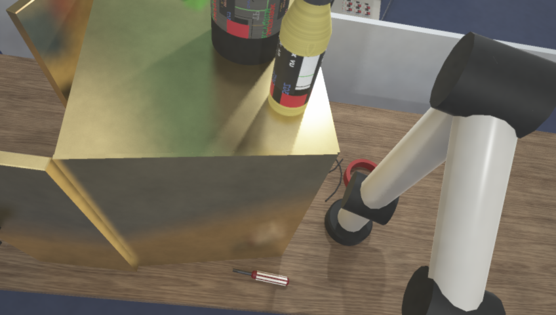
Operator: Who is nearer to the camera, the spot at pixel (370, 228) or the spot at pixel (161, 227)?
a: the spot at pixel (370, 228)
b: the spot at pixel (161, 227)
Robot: b
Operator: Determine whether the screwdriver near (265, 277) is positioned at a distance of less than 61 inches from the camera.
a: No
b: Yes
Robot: b
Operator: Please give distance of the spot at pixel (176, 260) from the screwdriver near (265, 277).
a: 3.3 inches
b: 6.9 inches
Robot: b
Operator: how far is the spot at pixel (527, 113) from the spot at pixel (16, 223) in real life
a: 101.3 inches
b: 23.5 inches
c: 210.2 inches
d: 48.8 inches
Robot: b
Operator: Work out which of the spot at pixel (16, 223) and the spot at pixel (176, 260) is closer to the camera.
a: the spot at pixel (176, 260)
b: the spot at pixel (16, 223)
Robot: b
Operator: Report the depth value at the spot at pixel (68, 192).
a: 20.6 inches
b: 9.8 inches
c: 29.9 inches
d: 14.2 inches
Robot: d
